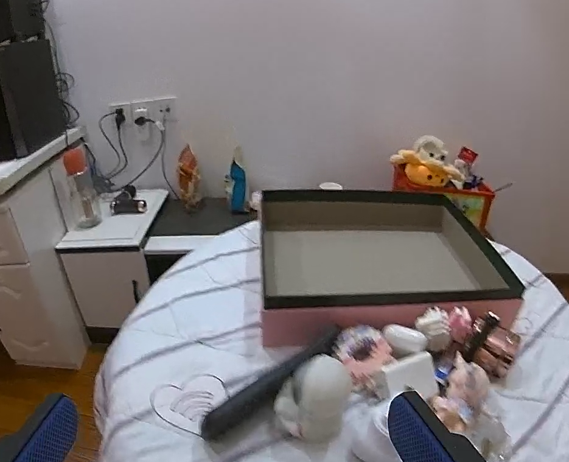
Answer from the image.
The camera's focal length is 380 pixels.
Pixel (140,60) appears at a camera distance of 114 centimetres.
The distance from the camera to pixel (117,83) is 117 centimetres.
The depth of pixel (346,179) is 139 centimetres.
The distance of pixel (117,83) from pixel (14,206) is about 59 centimetres.
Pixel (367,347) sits 32 centimetres from the camera.
